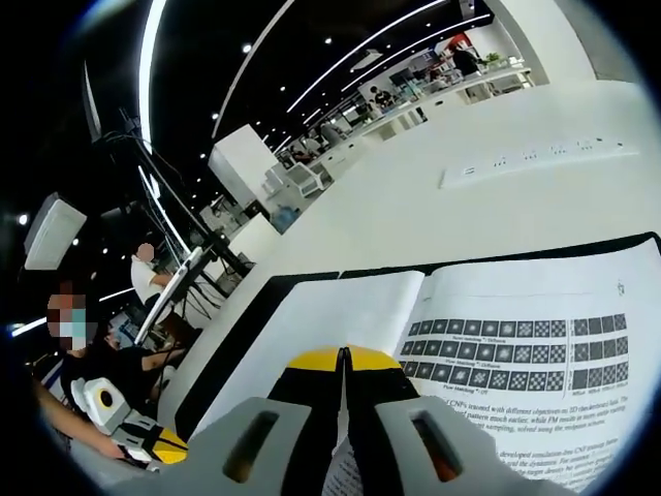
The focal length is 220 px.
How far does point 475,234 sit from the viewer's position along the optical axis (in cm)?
14.8

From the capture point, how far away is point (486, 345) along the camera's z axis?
0.243 ft

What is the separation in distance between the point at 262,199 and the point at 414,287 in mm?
4341

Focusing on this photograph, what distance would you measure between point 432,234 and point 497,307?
11.0 centimetres

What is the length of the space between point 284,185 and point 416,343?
370.0 centimetres

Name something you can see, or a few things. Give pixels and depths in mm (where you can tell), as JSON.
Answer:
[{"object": "printed page", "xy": [516, 342], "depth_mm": 65}, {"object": "white power strip", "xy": [537, 159]}]

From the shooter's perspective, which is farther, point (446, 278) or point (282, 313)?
point (282, 313)

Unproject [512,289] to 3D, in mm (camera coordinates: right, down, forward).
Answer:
(87, 18, 83)

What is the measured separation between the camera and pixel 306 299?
9.10 inches

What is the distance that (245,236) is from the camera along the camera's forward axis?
6.210 ft

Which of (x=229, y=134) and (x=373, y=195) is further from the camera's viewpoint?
(x=229, y=134)

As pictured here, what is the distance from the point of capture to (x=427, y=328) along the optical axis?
0.341 ft

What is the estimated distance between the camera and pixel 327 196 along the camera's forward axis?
59.4cm

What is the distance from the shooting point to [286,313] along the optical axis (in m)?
0.235

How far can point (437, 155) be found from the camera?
32.9cm

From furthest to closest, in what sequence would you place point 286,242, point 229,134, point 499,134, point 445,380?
point 229,134 > point 286,242 > point 499,134 > point 445,380

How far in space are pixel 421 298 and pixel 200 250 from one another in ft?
1.506

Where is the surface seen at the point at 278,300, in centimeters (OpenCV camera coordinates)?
(-8.3, 6.4, 28.2)
